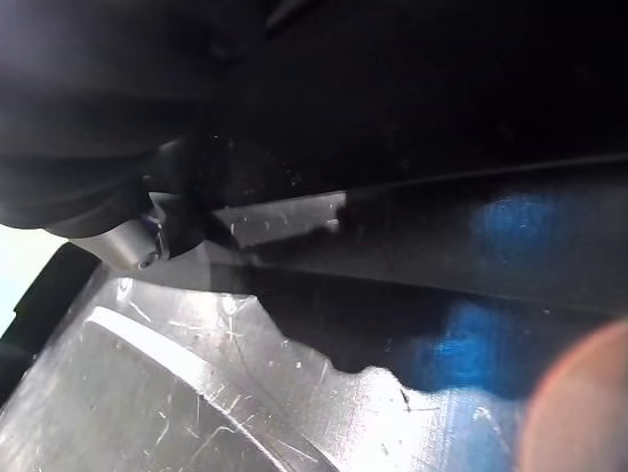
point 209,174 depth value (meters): 0.099
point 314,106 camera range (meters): 0.075
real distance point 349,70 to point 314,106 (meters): 0.010
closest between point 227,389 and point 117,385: point 227,389
